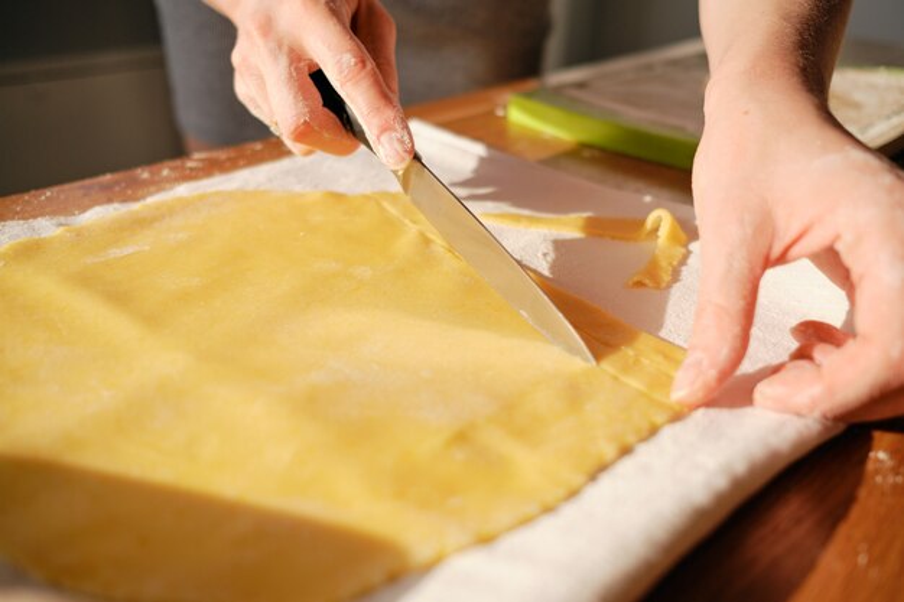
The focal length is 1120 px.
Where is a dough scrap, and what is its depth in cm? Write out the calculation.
Location: (620, 233)
Edges: (481, 214), (686, 253)
Size in the image = sqrt((686 - 481)**2 + (253 - 214)**2) = 209 px
True size ~ 13.8 cm
Distance = focal length * true size / size in the image = 1120 * 13.8 / 209 = 74.0 cm
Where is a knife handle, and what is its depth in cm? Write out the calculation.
Location: (338, 107)
Edges: (314, 72), (371, 149)
Size in the image = sqrt((371 - 314)**2 + (149 - 72)**2) = 96 px
True size ~ 6.6 cm
Distance = focal length * true size / size in the image = 1120 * 6.6 / 96 = 77.0 cm
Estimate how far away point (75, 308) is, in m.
0.632
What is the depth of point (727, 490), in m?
0.537
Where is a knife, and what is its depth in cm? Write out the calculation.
Location: (470, 238)
Edges: (311, 74), (594, 363)
Size in the image = sqrt((594 - 311)**2 + (363 - 74)**2) = 404 px
True size ~ 23.8 cm
Distance = focal length * true size / size in the image = 1120 * 23.8 / 404 = 66.0 cm
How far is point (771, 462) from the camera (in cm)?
55.5
